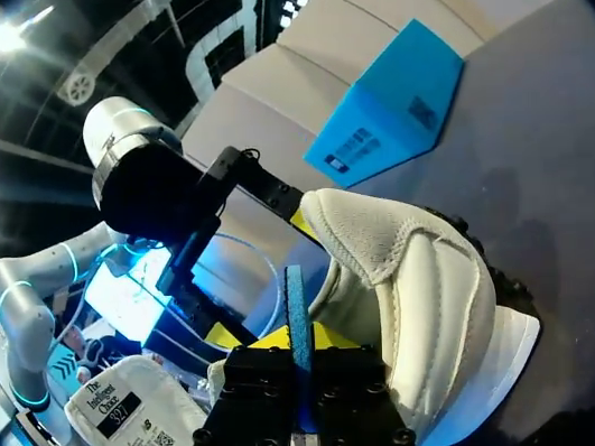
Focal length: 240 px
[request] Straight-line distance, the spot at [114, 300] to the spot at [281, 141], in cm? Number only.
[reply] 178.9
[request] is the spot at [114, 300] nearer to camera compared to the spot at [340, 76]
Yes or no?
[reply] yes
[request] Okay, how far behind the spot at [399, 270] does the spot at [281, 141] sit, in cm? Number only.
[reply] 166.5
[request] please estimate depth for the spot at [409, 268]
[cm] Number only.
[reply] 7.1
